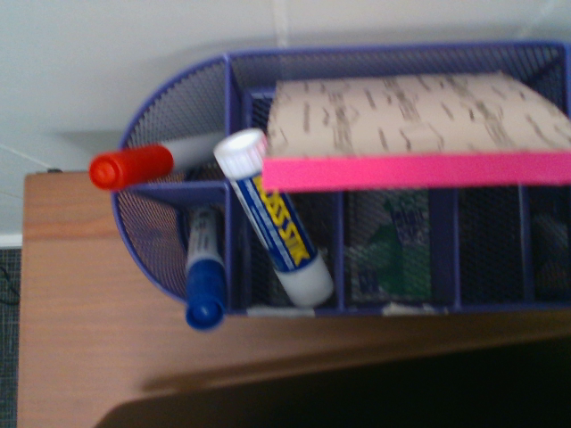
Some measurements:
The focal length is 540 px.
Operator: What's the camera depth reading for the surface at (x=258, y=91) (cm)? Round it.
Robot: The depth is 27 centimeters.
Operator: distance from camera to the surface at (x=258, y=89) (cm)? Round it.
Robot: Its depth is about 27 centimeters.
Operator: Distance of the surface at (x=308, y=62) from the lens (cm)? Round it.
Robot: 24 centimeters, roughly.
